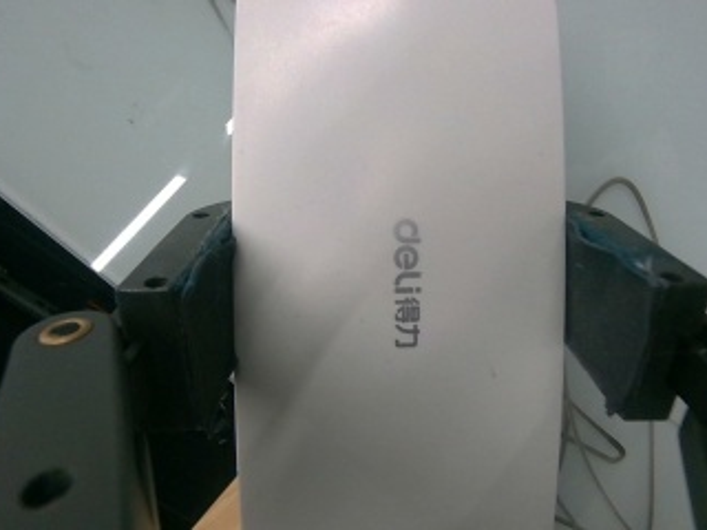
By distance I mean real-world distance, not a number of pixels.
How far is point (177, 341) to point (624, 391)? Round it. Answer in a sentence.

Point (177, 341) and point (624, 391) are 0.07 m apart.

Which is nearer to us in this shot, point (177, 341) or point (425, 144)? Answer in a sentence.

From the camera's viewpoint, the closer of point (177, 341) and point (425, 144) is point (177, 341).

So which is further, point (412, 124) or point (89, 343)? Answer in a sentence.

Between point (412, 124) and point (89, 343), the one lying at greater depth is point (412, 124).

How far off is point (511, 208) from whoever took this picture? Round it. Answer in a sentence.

From where the picture was taken, point (511, 208) is about 0.10 m away.

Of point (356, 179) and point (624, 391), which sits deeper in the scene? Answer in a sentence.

Between point (356, 179) and point (624, 391), the object deeper in the scene is point (356, 179).

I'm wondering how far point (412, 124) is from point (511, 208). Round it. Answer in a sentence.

The straight-line distance between point (511, 208) and point (412, 124) is 0.03 m.

